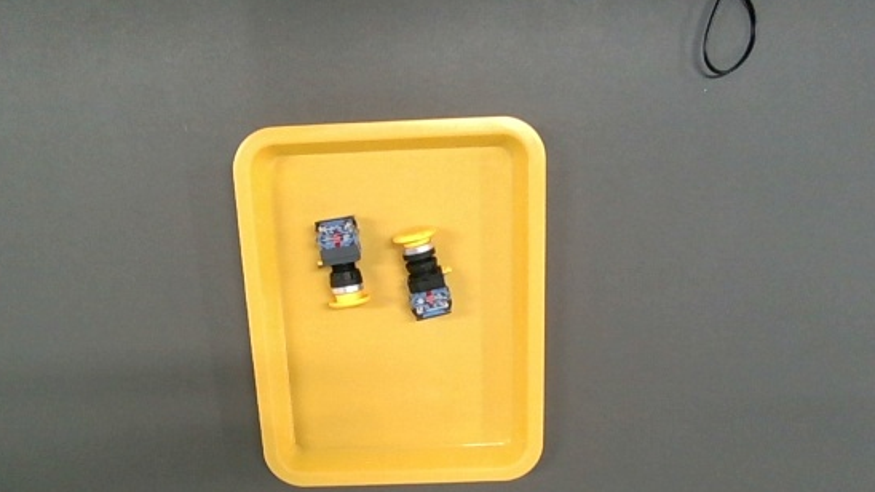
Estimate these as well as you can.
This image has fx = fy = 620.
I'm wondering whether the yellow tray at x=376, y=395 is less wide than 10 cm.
No.
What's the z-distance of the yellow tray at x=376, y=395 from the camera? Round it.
About 60 cm.
